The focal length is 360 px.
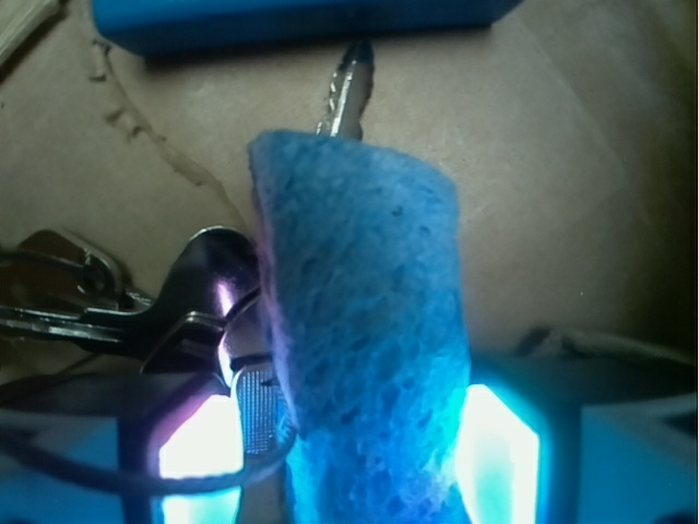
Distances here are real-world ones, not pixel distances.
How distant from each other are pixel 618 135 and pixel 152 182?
0.084 m

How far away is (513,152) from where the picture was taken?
62 mm

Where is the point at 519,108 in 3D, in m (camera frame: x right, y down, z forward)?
(0.033, -0.028, 0.061)

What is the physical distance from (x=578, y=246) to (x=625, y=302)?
16mm

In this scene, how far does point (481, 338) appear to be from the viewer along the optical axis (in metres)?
0.066

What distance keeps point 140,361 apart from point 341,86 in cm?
5.9

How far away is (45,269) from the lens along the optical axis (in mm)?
61

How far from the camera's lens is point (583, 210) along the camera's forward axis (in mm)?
63

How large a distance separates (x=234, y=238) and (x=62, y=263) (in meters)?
0.031

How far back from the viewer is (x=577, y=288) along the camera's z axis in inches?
2.55

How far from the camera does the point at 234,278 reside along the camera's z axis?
0.202 feet

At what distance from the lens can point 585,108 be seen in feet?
0.199

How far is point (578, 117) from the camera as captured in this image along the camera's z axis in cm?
6.1

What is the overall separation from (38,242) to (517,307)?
8.7cm

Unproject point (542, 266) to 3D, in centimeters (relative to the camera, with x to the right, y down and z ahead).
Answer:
(3.8, 0.0, 6.4)

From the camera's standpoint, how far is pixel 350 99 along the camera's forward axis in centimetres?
6.0

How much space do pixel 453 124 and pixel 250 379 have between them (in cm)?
5.6

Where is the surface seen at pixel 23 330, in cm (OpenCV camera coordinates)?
(-5.7, 1.2, 6.2)
